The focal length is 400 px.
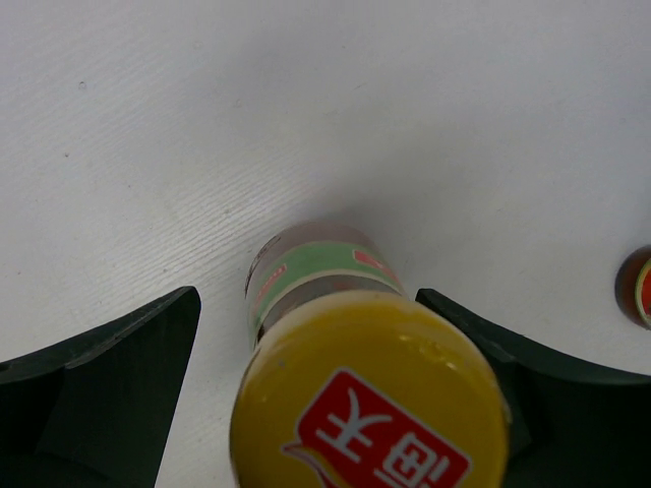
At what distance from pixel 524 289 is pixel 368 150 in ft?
0.407

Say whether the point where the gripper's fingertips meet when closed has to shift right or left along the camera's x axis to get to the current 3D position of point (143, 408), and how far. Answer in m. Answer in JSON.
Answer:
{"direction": "left", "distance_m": 0.042}

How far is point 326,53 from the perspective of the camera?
8.62 inches

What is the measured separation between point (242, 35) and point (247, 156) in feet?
0.215

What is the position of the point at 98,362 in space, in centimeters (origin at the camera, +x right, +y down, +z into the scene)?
(-4.8, 2.4, 8.4)

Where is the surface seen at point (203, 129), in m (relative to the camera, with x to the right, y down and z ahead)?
(-0.064, -0.066, 0.217)

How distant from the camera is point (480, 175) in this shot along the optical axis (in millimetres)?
230

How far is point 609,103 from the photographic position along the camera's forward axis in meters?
0.232

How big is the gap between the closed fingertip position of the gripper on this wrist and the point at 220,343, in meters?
0.099

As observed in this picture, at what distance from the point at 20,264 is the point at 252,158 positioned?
14.0 centimetres

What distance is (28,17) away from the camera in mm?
207

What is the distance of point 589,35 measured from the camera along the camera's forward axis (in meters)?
0.229

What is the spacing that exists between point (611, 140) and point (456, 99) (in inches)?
3.88

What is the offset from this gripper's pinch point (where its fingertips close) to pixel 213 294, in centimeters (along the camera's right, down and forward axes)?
(-5.5, 0.8, 7.4)

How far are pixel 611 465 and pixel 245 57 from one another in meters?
0.226

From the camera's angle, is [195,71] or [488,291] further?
[488,291]

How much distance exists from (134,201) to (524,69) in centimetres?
23.4

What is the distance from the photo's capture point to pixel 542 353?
0.084 metres

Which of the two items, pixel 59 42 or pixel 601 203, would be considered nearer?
pixel 59 42

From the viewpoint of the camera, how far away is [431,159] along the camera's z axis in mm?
227

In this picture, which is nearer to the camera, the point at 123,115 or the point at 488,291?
the point at 123,115

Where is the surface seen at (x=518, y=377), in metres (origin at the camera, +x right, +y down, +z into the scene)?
(0.036, 0.024, 0.073)

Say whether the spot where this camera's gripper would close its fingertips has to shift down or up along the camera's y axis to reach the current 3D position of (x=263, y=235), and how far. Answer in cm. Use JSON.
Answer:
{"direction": "up", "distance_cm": 2.5}

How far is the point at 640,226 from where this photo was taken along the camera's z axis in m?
0.239

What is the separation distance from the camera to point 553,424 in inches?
2.43
